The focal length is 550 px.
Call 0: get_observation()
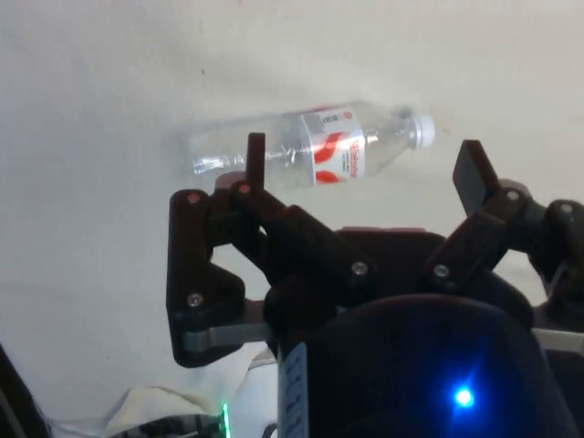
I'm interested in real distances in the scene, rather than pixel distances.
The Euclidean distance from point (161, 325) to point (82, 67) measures three hundred seventy-one millimetres.
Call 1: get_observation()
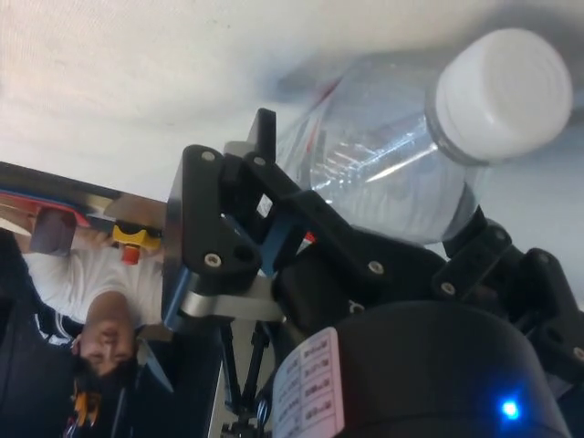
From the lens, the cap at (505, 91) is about one hundred forty-six millimetres away.
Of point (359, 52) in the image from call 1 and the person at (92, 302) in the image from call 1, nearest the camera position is point (359, 52) in the image from call 1.
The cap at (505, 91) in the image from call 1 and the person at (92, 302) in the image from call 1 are one thousand eight hundred twenty-two millimetres apart.
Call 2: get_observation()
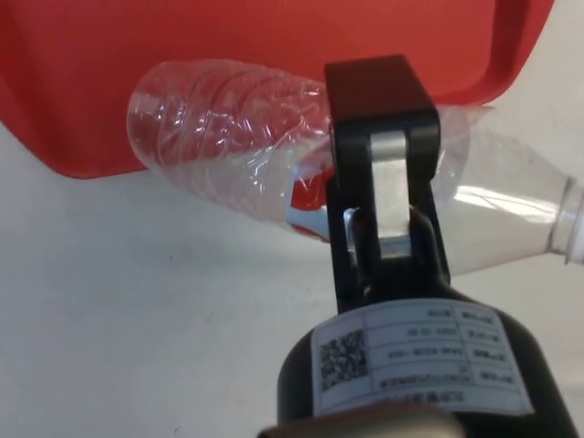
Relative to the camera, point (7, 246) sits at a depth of four hundred fifty-one millimetres.
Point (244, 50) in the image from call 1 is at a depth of two hundred fourteen millimetres.
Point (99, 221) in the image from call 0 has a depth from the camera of five hundred eighty-one millimetres.
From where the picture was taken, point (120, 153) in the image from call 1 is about four hundred eleven millimetres away.
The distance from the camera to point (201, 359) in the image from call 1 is three thousand three hundred ten millimetres.
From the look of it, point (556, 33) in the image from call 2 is four hundred twenty millimetres from the camera.
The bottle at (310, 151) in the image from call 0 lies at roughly four hundred eighty-nine millimetres from the camera.
